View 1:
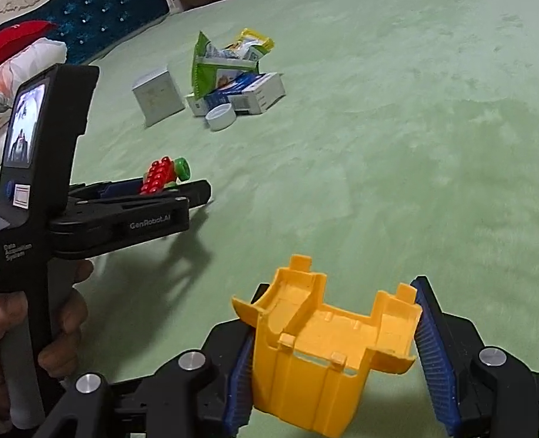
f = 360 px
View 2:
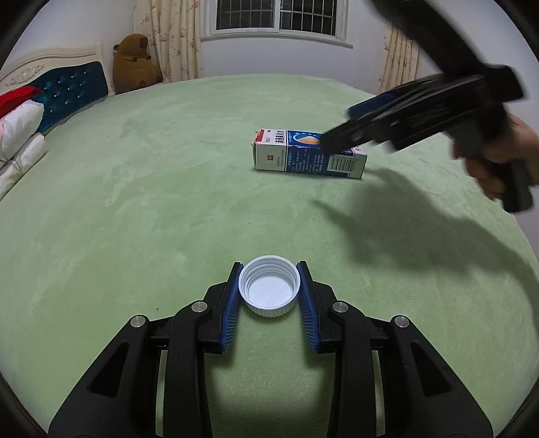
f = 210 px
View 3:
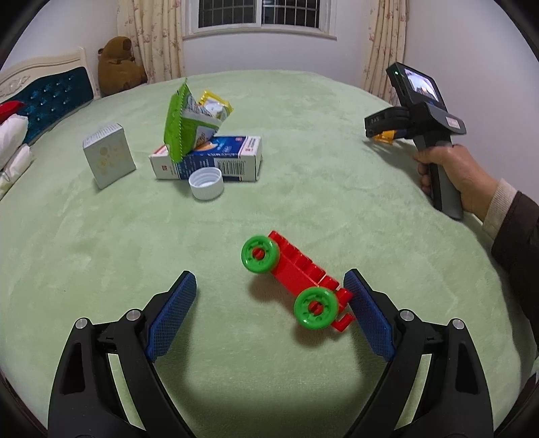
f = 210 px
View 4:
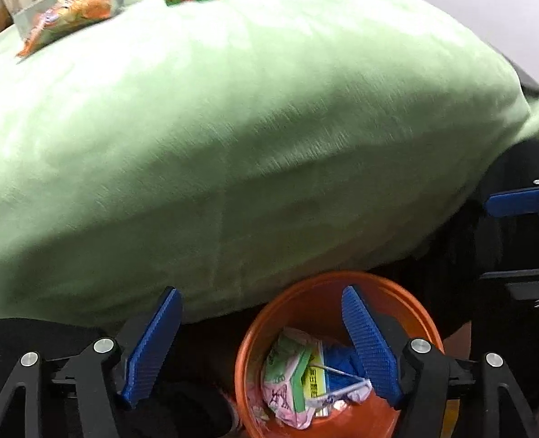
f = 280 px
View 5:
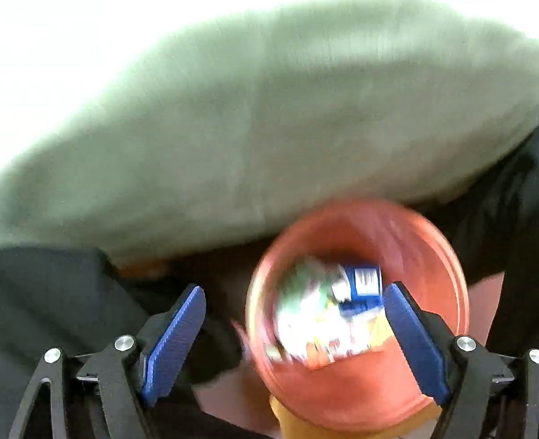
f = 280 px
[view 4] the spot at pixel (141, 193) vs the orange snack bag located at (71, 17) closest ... the spot at pixel (141, 193)
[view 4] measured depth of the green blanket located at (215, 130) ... 5.1 in
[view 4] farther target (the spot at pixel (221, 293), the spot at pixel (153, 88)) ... the spot at pixel (221, 293)
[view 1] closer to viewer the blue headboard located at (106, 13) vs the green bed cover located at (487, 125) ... the green bed cover
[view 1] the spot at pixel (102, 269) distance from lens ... 10.6 in
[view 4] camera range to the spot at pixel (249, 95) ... 5.1 in
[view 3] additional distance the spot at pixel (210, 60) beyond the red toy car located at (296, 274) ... 55.5 in
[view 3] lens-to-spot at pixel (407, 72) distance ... 7.3 in
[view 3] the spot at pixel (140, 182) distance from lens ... 8.1 in
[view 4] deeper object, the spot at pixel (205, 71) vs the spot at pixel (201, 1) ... the spot at pixel (201, 1)
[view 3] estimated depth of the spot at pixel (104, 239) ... 5.7 in
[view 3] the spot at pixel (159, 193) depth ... 7.5 in
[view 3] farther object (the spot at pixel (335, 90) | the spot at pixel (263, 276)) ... the spot at pixel (335, 90)
